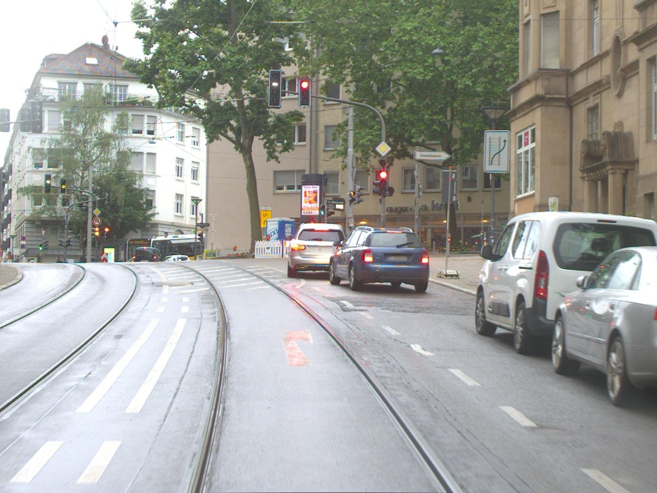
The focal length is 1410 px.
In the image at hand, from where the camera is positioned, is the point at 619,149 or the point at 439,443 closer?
the point at 439,443

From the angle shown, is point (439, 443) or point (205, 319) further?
point (205, 319)

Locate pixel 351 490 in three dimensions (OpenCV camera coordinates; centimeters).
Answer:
(13, 138, 803)

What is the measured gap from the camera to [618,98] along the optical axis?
39.7 metres

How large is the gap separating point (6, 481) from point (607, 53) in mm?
35789

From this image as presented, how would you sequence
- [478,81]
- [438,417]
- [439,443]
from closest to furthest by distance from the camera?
[439,443], [438,417], [478,81]

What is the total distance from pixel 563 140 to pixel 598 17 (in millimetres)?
3850

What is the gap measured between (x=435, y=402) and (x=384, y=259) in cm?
1893

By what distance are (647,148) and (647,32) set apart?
303 cm

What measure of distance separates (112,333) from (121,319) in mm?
2468

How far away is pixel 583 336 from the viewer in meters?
14.4

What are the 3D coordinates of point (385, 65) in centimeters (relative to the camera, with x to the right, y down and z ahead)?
(305, -964, 7553)

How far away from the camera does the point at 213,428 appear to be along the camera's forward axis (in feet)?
33.7

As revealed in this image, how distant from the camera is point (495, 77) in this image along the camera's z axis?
2651 inches

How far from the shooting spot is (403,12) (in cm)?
7078

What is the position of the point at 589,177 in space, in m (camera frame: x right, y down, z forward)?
(7.93, -2.09, 42.74)

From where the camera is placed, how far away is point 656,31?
3274 cm

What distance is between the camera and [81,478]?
825 centimetres

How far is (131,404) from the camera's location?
11493 millimetres

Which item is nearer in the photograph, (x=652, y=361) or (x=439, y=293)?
(x=652, y=361)

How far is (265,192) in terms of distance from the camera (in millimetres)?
79485

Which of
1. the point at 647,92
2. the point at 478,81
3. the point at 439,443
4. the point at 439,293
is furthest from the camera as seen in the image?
the point at 478,81

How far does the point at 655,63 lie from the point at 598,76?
27.8 ft
